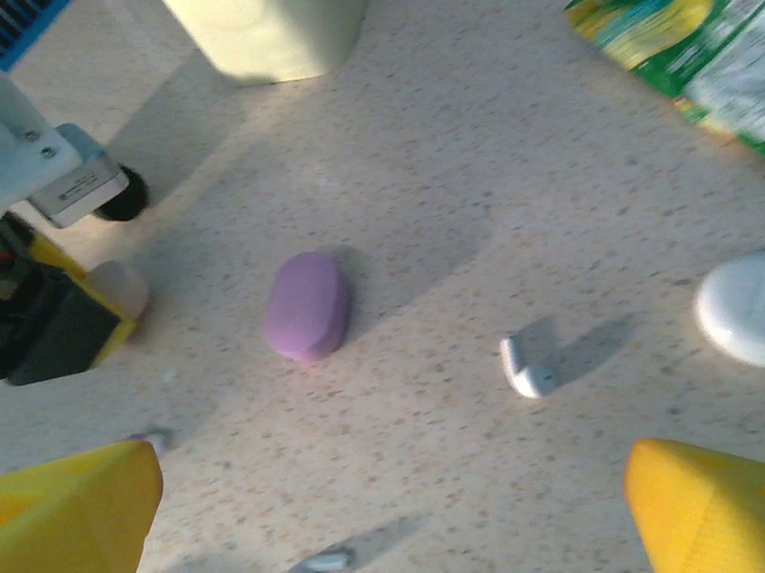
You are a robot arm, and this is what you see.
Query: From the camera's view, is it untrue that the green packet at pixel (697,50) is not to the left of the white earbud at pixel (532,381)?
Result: No
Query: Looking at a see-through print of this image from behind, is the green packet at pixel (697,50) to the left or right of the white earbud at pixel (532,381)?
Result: Left
